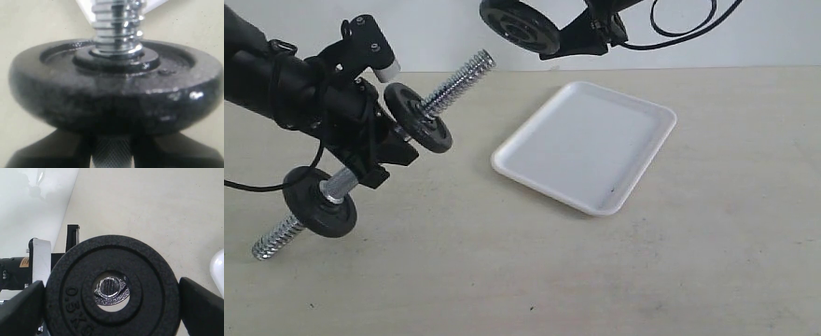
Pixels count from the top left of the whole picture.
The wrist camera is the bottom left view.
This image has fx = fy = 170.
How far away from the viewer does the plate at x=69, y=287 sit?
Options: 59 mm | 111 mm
111 mm

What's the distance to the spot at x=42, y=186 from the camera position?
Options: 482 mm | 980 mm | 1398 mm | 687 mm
687 mm

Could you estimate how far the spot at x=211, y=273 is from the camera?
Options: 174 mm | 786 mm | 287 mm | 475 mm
287 mm

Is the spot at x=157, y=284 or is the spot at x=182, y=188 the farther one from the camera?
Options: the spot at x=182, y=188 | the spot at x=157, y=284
the spot at x=182, y=188

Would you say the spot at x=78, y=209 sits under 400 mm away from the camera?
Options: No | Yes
No

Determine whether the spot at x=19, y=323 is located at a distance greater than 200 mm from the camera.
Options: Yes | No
No

